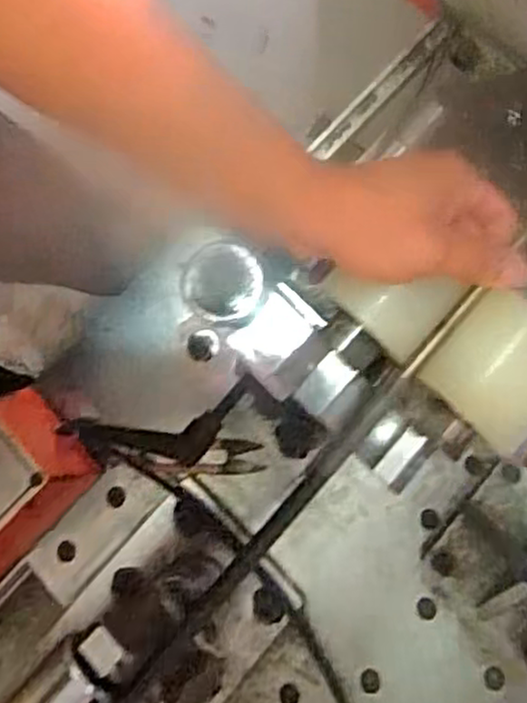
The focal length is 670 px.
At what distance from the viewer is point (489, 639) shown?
0.533 m

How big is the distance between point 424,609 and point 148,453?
228 mm

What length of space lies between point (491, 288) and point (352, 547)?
24.9 centimetres

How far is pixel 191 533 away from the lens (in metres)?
0.553

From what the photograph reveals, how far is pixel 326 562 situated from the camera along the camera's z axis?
1.790 ft

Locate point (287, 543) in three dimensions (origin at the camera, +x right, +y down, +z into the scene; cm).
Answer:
(1.9, 12.7, 54.9)

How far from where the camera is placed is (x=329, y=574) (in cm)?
54.5

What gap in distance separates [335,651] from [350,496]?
100mm

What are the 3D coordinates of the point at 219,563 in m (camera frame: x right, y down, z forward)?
(-0.029, 0.137, 0.544)

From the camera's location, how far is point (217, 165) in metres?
0.341

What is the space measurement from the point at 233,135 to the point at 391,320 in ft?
0.466

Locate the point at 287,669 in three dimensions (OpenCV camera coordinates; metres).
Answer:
(0.019, 0.205, 0.549)

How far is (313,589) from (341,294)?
0.242m

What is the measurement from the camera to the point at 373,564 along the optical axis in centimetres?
54.4

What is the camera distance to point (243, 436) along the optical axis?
554 millimetres

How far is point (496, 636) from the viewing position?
0.531 metres

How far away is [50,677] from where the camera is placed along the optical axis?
43.4 centimetres

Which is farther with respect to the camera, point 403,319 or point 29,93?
point 403,319

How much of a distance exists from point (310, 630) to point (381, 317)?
0.259 metres
